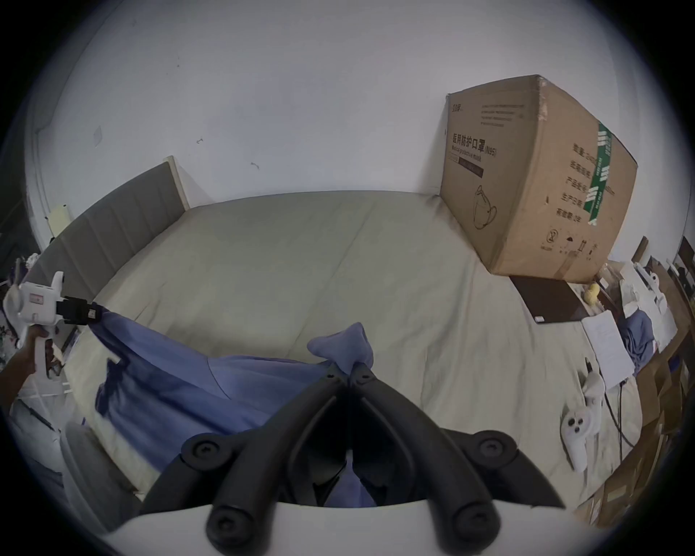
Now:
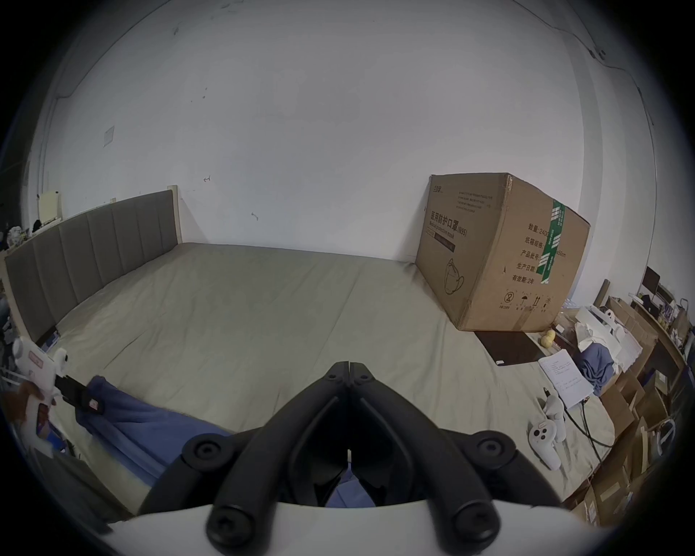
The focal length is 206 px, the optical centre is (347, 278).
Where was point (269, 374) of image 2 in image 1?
[256, 336]
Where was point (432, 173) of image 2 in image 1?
[448, 93]
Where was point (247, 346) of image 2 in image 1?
[237, 306]
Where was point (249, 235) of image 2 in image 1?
[253, 186]
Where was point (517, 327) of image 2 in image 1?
[559, 275]
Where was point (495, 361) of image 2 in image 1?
[534, 316]
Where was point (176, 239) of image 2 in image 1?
[182, 207]
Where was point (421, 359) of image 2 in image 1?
[441, 313]
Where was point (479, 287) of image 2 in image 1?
[515, 220]
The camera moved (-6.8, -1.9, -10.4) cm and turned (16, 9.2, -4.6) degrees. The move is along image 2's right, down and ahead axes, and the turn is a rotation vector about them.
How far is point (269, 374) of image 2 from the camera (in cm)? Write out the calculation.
Match in image 1: (256, 336)
Lens distortion: too large to triangulate
Depth ≈ 38.0 cm
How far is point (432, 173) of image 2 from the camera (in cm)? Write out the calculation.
Match in image 1: (448, 93)
Lens distortion: too large to triangulate
Depth ≈ 94.1 cm
